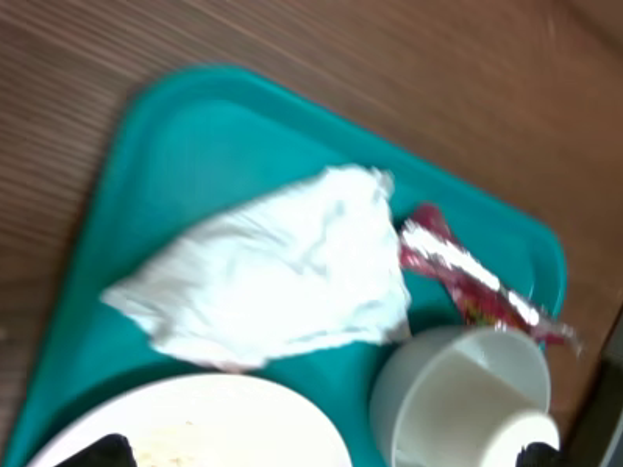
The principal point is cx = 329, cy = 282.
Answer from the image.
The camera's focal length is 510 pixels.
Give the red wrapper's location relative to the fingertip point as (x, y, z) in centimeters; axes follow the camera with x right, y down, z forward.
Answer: [6.5, -4.9, 20.7]
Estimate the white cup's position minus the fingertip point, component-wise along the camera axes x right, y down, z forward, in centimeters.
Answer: [7.6, 3.7, 16.4]
